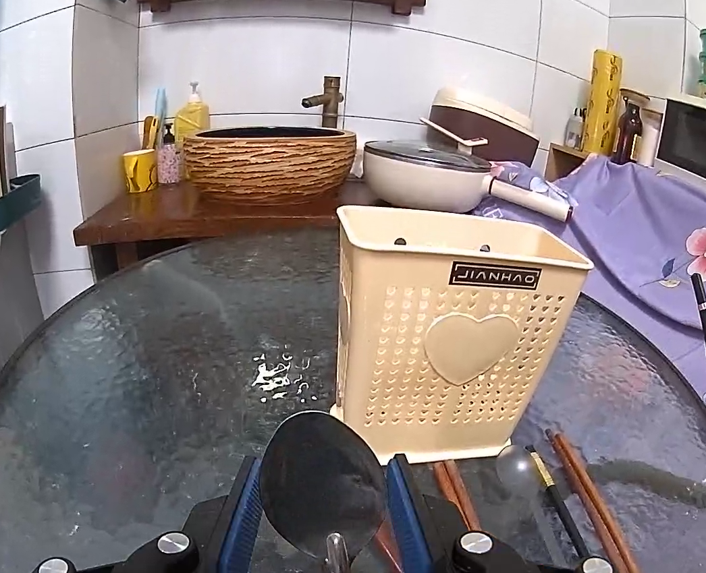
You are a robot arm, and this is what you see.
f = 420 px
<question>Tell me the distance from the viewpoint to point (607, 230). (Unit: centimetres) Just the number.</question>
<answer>83.2</answer>
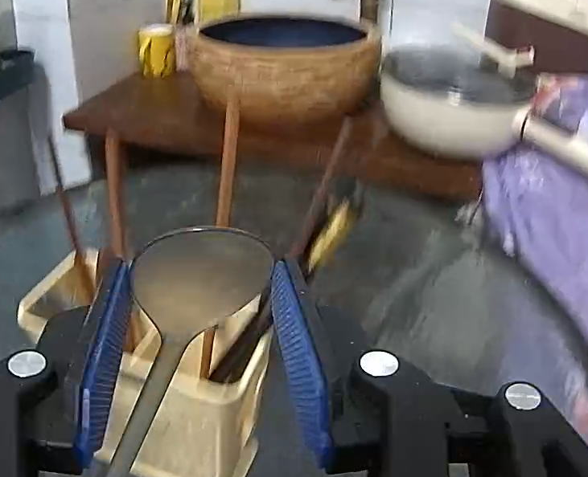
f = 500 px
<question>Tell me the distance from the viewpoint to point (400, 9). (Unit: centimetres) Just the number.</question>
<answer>105.8</answer>
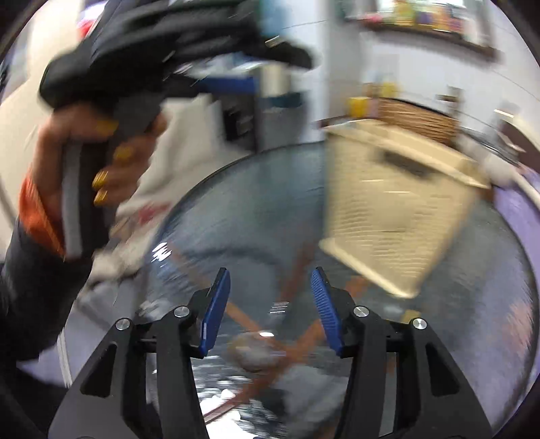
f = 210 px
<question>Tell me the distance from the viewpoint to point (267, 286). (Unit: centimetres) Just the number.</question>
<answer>23.5</answer>
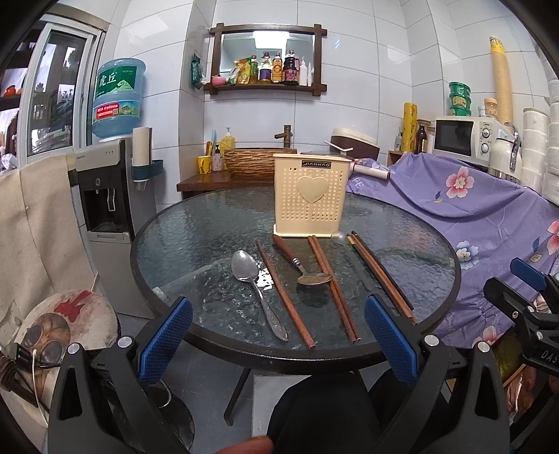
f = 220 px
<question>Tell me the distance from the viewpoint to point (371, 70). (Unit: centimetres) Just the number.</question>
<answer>108.1</answer>
